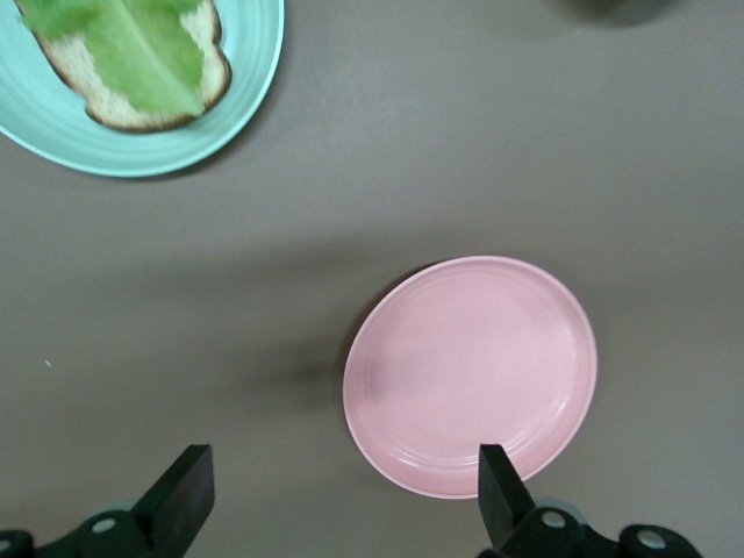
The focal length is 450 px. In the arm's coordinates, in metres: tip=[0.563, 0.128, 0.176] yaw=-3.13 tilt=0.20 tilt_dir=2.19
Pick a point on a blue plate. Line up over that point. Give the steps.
Blue plate: at (42, 113)
Spot straight below the gripper: (333, 308)
Offset right in the picture ~ -0.171 m
Offset up in the picture ~ 0.137 m
Picture right, in the arm's axes = (cos(yaw), sin(yaw)) = (cos(-3.13), sin(-3.13)) = (-1.000, -0.012)
Picture up, in the arm's axes = (-sin(yaw), cos(yaw)) = (0.012, -1.000)
Move = offset right * picture right + offset up * picture up = -0.171 * (-1.000, -0.012) + 0.137 * (0.012, -1.000) = (0.173, -0.135) m
New position = tip + move = (0.563, 0.128) + (0.173, -0.135) = (0.736, -0.007) m
Length of the move = sqrt(0.173**2 + (-0.135)**2) = 0.219 m
Lined up already (within 0.02 m)? 0.219 >= 0.02, so no
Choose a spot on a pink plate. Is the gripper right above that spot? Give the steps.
Pink plate: at (477, 353)
Spot straight below the gripper: (333, 308)
Offset right in the picture ~ 0.112 m
Offset up in the picture ~ -0.043 m
Picture right, in the arm's axes = (cos(yaw), sin(yaw)) = (cos(-3.13), sin(-3.13)) = (-1.000, -0.012)
Picture up, in the arm's axes = (-sin(yaw), cos(yaw)) = (0.012, -1.000)
Move = offset right * picture right + offset up * picture up = 0.112 * (-1.000, -0.012) + (-0.043) * (0.012, -1.000) = (-0.113, 0.042) m
New position = tip + move = (0.563, 0.128) + (-0.113, 0.042) = (0.450, 0.170) m
Length of the move = sqrt((-0.113)**2 + 0.042**2) = 0.121 m
Lined up (within 0.02 m)? 0.121 >= 0.02, so no
